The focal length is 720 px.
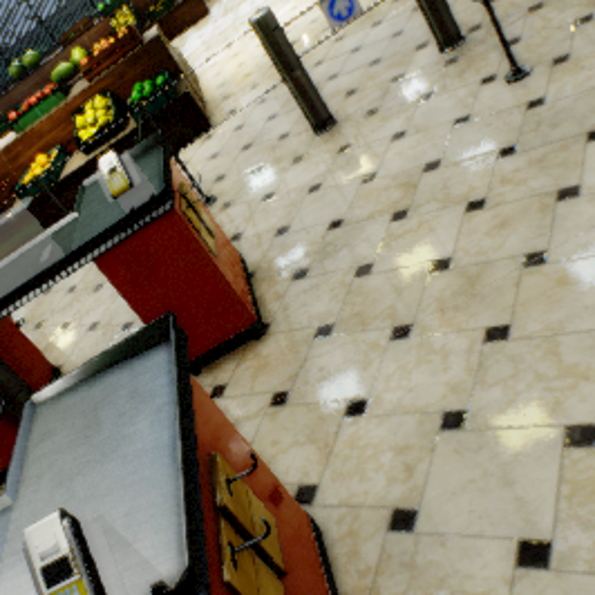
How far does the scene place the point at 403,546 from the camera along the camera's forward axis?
2473mm

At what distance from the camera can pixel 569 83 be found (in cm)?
426

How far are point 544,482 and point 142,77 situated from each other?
6610mm

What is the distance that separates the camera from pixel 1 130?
42.8ft

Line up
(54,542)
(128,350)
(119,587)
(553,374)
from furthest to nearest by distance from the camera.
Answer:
1. (553,374)
2. (128,350)
3. (119,587)
4. (54,542)

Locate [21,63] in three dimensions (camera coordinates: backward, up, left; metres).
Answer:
(-13.64, 4.71, 5.60)

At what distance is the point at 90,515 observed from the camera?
1.79 metres

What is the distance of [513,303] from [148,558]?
2.02 metres

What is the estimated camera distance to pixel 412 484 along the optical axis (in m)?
2.65

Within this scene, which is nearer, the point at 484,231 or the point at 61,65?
the point at 484,231

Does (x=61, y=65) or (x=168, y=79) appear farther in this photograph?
(x=61, y=65)

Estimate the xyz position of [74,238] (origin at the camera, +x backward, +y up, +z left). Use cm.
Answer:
(-359, 31, 118)

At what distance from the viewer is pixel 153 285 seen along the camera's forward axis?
3561mm

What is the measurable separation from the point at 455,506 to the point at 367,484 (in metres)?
0.36

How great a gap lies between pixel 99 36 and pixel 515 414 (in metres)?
12.9

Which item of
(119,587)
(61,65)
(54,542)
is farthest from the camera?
(61,65)

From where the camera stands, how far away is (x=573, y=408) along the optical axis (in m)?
2.59

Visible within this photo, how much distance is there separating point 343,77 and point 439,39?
3.53ft

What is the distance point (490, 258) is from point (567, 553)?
1.51m

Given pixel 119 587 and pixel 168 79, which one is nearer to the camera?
pixel 119 587

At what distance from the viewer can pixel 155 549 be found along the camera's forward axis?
161 cm

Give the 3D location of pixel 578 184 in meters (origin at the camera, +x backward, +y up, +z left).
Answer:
(-3.52, 0.51, -1.22)

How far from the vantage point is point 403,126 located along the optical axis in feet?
16.2
